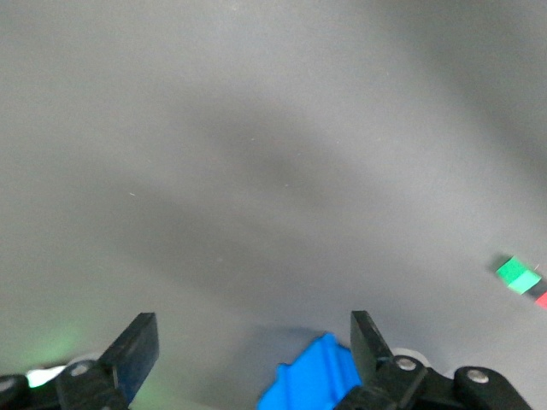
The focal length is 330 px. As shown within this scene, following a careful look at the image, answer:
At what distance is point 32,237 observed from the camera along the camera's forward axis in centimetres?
48.1

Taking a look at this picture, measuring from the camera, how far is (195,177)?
44.6cm

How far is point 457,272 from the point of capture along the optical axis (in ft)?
1.801

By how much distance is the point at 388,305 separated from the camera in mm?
577

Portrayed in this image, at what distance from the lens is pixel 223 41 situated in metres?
0.367

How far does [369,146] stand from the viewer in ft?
1.427

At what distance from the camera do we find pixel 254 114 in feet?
1.339

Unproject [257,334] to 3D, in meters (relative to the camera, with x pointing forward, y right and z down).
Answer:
(0.599, -0.033, 0.228)

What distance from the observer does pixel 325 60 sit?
1.252 feet

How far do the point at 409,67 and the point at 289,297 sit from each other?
0.384 meters

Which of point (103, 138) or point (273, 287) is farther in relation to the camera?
point (273, 287)

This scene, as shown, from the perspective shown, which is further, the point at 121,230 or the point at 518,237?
the point at 518,237

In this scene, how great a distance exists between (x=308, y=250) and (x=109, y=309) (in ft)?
1.146

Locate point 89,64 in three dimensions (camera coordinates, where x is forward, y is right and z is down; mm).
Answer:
(373, -212, -164)

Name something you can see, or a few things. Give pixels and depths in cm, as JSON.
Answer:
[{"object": "green cube", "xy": [519, 275], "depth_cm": 51.6}]

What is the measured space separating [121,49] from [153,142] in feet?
0.355

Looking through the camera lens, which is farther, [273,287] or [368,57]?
[273,287]

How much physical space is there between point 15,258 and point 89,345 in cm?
20.7
